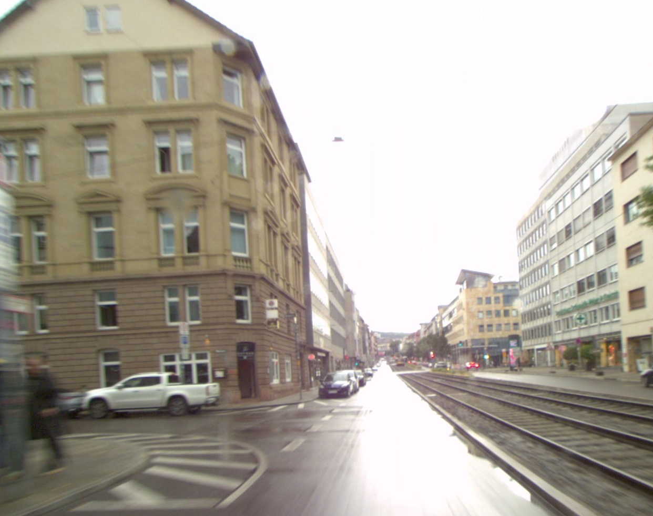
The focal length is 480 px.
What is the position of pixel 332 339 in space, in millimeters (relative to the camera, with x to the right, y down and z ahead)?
(652, 8834, 52066)

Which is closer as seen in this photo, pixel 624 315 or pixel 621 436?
pixel 621 436

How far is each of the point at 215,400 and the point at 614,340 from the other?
3470cm

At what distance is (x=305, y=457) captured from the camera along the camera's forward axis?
892cm

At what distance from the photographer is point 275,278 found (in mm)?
28362

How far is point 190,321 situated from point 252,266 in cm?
417

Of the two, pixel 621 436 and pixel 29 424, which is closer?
pixel 29 424

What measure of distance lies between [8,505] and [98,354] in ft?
66.8

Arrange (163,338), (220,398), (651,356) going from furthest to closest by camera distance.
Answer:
(651,356)
(163,338)
(220,398)

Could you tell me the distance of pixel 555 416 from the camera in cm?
1341

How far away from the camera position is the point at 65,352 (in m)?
24.5

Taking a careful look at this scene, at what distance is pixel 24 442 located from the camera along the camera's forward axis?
21.8 ft

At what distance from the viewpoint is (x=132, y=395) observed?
19.3 m

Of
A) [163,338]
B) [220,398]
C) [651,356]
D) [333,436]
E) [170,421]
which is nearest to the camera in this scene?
[333,436]

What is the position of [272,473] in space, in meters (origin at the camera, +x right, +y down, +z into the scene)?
(-0.95, 3.61, 7.66)

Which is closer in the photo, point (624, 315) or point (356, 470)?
point (356, 470)

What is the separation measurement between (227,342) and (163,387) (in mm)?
4867

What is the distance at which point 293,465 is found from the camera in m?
8.22

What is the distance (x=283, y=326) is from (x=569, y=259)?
35303 millimetres

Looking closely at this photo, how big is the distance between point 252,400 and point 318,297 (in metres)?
21.0

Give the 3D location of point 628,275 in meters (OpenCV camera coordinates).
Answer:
(22.58, 1.11, 34.34)

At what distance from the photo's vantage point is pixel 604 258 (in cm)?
4150

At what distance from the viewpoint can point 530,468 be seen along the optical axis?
22.8ft
